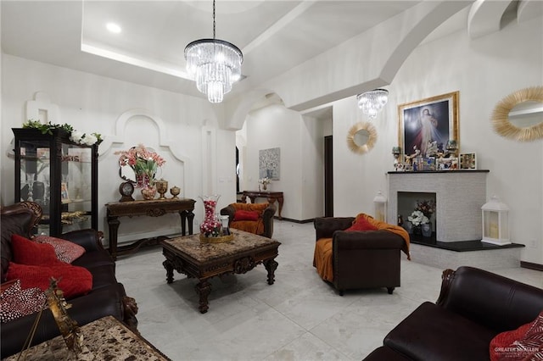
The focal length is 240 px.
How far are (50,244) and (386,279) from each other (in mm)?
3241

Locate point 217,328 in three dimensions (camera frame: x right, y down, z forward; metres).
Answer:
(-0.45, 1.24, 2.02)

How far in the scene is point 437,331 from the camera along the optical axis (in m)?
1.29

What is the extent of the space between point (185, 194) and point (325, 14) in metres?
3.95

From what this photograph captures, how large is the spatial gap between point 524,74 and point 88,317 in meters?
5.38

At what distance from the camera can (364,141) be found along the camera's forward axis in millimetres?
5160

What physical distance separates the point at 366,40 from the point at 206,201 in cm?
274

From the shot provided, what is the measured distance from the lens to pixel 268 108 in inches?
291

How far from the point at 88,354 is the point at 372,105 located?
15.2 ft

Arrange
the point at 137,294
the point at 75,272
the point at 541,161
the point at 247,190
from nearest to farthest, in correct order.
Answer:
the point at 75,272 → the point at 137,294 → the point at 541,161 → the point at 247,190

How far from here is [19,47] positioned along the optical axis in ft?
10.3

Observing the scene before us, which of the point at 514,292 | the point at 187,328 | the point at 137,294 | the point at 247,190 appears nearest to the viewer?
the point at 514,292

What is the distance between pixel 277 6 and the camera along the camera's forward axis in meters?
2.72

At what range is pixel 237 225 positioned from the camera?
4.41 meters

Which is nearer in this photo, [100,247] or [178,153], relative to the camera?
[100,247]

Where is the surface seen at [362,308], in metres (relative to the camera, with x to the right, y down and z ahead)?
(0.88, 1.23, 2.33)

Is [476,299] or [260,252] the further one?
[260,252]

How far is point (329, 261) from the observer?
268 centimetres

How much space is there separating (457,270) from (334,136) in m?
4.39

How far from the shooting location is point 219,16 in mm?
2934

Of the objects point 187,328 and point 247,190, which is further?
point 247,190

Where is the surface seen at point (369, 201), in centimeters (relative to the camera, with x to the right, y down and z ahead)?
(205, 44, 505)

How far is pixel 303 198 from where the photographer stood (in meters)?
6.50
